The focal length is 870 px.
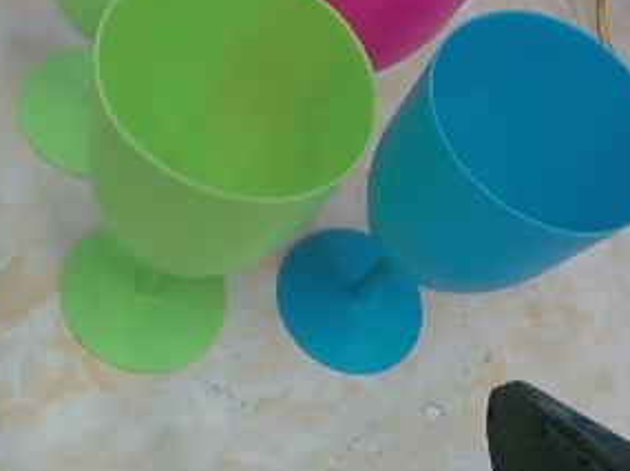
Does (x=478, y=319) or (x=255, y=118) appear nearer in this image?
(x=255, y=118)

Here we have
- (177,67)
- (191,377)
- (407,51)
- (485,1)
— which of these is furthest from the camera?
(485,1)

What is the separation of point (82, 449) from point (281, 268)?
126 mm

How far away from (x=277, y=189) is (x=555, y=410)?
7.62 inches

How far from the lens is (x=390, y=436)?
1.291 feet

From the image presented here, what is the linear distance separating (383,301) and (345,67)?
17.3 centimetres

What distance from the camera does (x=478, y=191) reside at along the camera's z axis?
25.9cm

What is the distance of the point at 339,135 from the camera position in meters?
0.270

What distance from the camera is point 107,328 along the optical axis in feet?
1.202

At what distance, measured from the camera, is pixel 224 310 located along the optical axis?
15.43 inches

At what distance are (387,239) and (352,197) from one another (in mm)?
134

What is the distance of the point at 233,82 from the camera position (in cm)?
30.3

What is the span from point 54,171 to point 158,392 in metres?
0.114

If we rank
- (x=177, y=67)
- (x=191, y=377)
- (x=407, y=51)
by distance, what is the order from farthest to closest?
(x=191, y=377) > (x=407, y=51) > (x=177, y=67)

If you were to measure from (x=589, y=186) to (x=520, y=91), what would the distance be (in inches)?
1.67

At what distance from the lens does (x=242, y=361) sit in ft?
1.261

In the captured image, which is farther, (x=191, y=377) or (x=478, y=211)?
(x=191, y=377)

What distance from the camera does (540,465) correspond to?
12.5cm

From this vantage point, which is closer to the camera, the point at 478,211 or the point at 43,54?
the point at 478,211

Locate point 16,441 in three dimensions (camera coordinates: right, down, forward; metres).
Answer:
(-0.121, 0.083, 0.335)

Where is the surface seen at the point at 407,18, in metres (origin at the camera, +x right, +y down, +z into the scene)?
(0.032, -0.076, 0.316)

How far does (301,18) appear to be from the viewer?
275 mm

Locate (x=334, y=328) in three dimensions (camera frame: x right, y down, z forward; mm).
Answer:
(9, 44, 405)
